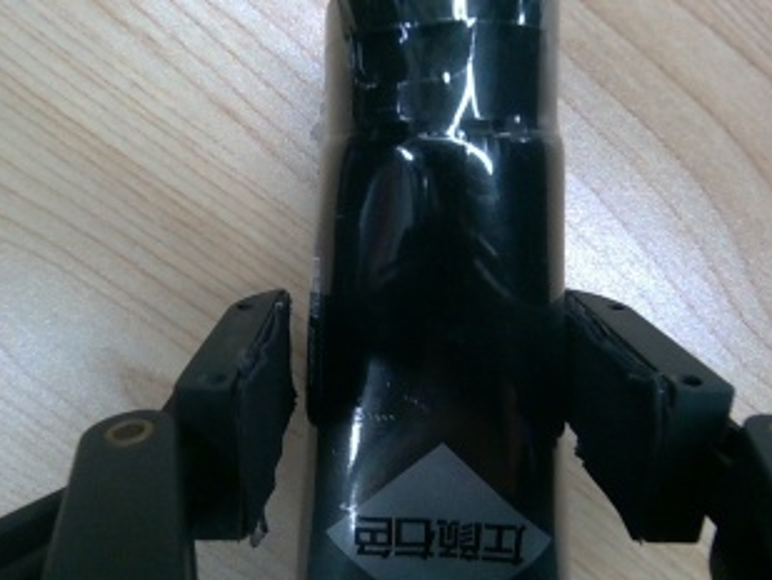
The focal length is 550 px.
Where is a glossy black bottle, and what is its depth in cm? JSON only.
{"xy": [433, 353], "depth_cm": 7.7}
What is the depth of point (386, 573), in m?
0.08
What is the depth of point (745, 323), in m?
0.12
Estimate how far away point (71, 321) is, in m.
0.11
